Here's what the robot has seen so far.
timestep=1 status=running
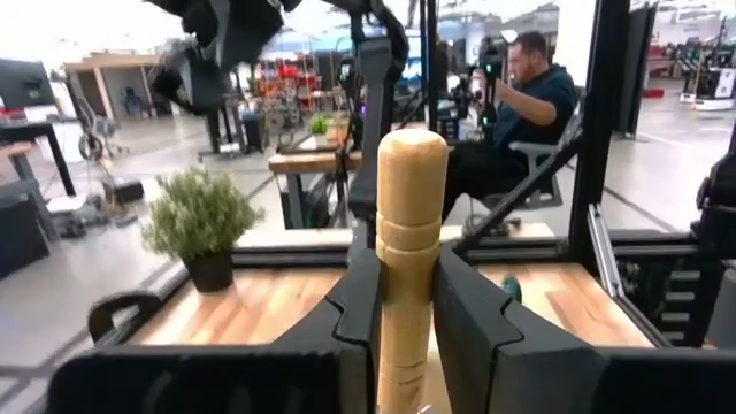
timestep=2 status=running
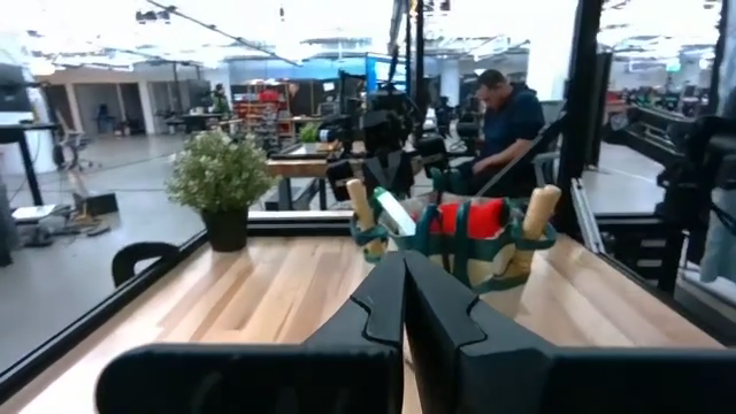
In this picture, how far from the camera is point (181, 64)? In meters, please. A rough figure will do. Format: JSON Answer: {"answer_m": 4.2}
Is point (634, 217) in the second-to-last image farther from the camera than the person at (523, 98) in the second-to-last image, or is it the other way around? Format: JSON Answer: {"answer": "point (634, 217) in the second-to-last image"}
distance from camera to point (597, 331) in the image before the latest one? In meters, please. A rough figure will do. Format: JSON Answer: {"answer_m": 0.5}
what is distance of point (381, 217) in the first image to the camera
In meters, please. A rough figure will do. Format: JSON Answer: {"answer_m": 0.1}
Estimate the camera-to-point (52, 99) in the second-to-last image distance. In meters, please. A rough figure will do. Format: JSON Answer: {"answer_m": 3.6}
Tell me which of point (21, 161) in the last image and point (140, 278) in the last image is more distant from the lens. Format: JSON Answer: {"answer": "point (21, 161) in the last image"}
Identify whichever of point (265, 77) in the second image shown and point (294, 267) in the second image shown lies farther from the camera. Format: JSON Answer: {"answer": "point (265, 77) in the second image shown"}
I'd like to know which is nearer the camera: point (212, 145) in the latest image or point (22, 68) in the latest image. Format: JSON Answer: {"answer": "point (212, 145) in the latest image"}
